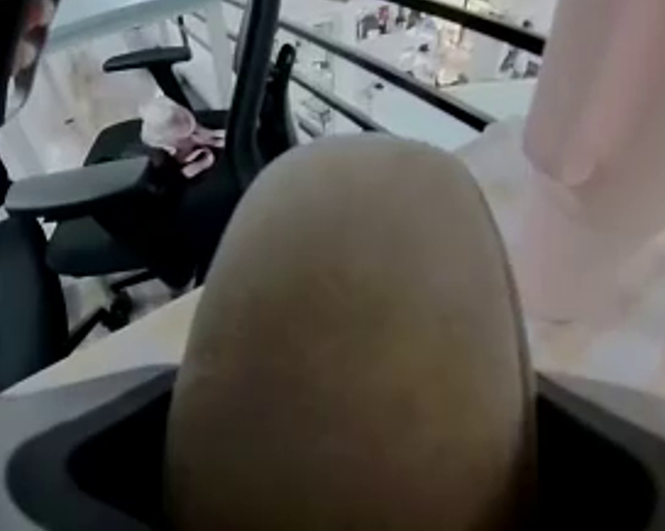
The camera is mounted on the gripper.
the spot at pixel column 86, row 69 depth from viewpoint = 95.6 inches
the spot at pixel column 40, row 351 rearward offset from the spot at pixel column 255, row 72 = 5.2 inches
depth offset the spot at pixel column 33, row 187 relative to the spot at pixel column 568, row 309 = 10.2 inches
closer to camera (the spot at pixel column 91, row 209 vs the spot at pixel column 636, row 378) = the spot at pixel column 636, row 378
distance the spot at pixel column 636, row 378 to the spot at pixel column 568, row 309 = 2.8 inches
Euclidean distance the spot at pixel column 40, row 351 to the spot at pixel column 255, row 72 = 26.1 inches
